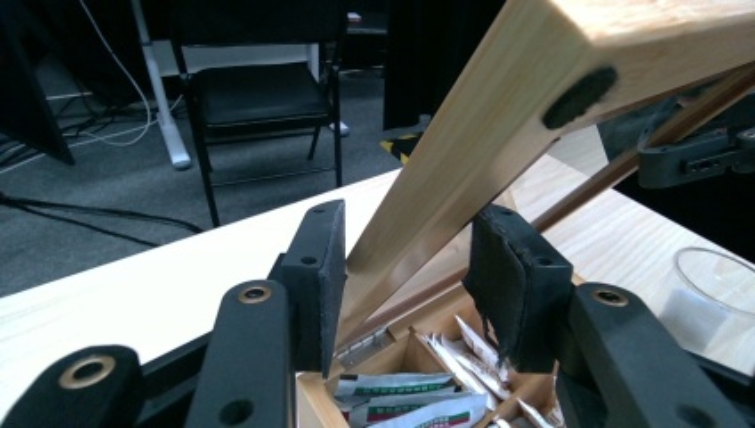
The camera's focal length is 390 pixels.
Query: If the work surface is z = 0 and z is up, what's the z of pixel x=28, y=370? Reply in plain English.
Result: Measured up from the work surface, pixel x=28, y=370 is at 0 millimeters.
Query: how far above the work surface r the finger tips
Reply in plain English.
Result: To bring its tips level with the work surface, the hand must descend 208 millimeters.
